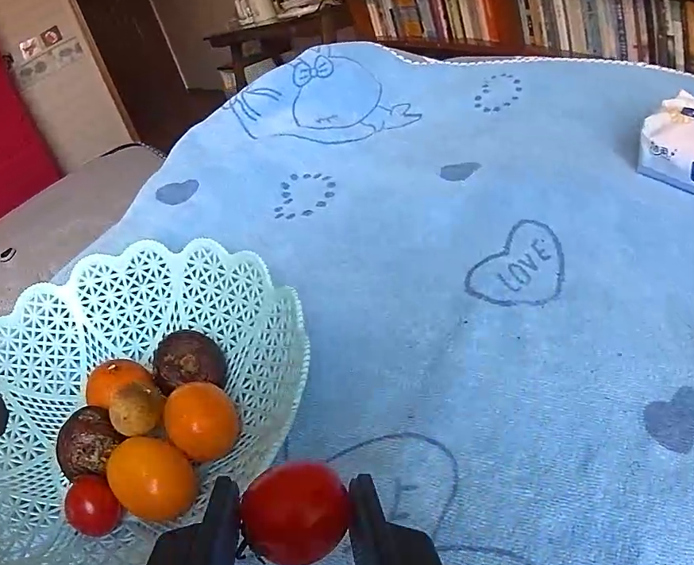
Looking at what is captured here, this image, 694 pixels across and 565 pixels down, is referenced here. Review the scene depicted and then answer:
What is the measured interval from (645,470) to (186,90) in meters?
5.627

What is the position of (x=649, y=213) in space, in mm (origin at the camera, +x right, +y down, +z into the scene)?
(211, -56, 292)

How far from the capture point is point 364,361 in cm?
25.2

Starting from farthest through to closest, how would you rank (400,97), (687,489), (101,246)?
(400,97) > (101,246) > (687,489)

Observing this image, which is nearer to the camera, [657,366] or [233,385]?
[657,366]

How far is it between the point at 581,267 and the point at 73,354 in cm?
31.9

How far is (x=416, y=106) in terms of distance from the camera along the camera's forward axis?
1.641ft

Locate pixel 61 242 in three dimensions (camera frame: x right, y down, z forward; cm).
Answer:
(-95.5, -16.8, 145.8)

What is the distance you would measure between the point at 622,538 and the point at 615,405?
65 millimetres

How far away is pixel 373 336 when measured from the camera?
0.265 metres

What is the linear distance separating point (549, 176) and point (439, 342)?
0.610ft

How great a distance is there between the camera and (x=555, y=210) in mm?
314

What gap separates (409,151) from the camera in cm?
42.5

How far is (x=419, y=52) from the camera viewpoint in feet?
5.856

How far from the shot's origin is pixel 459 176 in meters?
0.374

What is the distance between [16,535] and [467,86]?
55.6cm

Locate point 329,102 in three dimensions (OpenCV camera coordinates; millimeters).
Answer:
(-14, -184, 474)

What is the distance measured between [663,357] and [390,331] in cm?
14.9

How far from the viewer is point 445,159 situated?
0.400 meters

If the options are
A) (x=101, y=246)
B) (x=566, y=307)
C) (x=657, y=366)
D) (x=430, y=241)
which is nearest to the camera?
(x=657, y=366)

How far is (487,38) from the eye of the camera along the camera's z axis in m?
1.496

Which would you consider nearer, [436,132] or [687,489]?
[687,489]

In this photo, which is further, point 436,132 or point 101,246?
point 436,132
